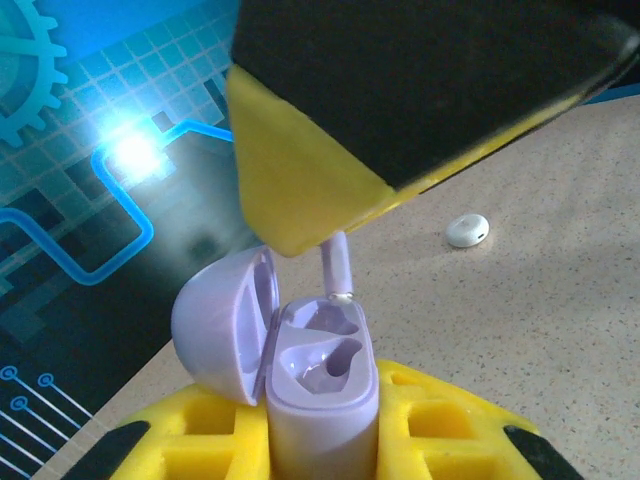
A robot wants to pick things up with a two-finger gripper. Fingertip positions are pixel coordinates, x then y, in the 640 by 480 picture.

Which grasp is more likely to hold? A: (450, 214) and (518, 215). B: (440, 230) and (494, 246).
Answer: B

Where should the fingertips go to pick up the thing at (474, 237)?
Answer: [[440, 244], [497, 224]]

